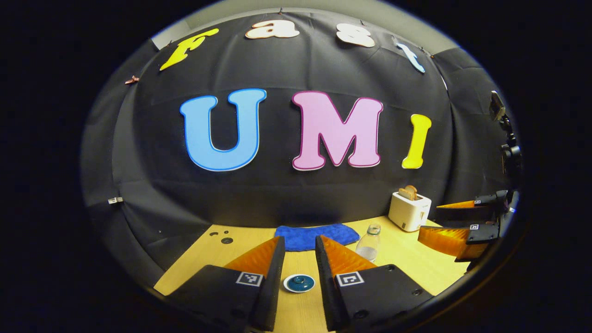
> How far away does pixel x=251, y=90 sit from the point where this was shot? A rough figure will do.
16in
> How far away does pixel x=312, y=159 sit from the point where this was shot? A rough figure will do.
20in
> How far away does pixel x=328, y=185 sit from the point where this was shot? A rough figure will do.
22in
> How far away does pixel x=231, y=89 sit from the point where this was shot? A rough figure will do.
16in
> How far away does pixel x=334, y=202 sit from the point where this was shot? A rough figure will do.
23in
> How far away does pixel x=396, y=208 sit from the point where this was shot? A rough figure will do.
22in
